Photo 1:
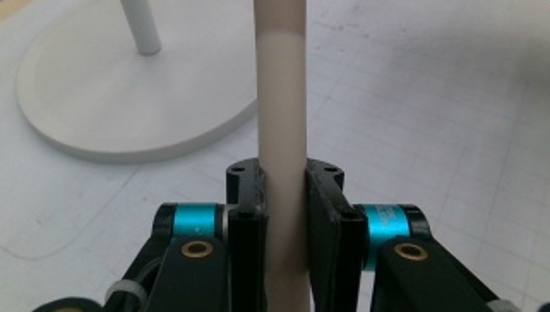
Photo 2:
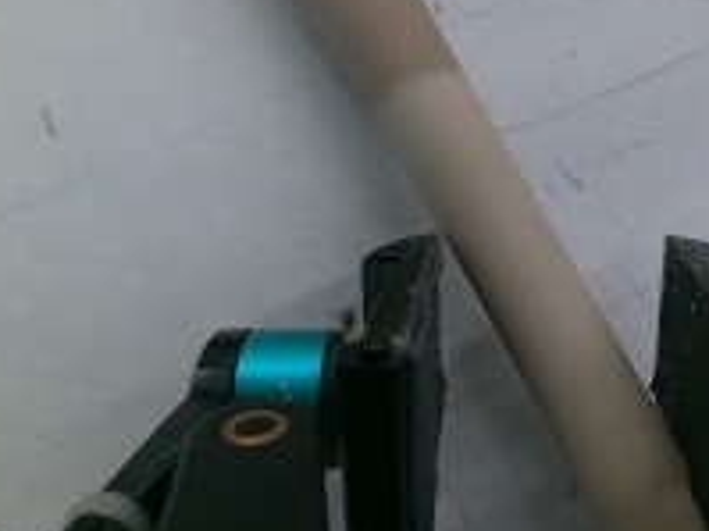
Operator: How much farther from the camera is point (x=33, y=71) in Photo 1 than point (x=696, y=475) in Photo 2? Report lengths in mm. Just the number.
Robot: 204
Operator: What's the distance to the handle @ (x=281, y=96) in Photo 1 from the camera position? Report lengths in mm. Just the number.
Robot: 89
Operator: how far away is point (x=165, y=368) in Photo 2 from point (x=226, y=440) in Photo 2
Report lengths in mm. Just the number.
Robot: 50
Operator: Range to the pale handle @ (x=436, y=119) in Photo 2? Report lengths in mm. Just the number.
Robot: 114
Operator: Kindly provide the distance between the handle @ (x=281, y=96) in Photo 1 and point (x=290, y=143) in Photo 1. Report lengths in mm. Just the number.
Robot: 11
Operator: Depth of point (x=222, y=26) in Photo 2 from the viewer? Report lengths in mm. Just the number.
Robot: 139
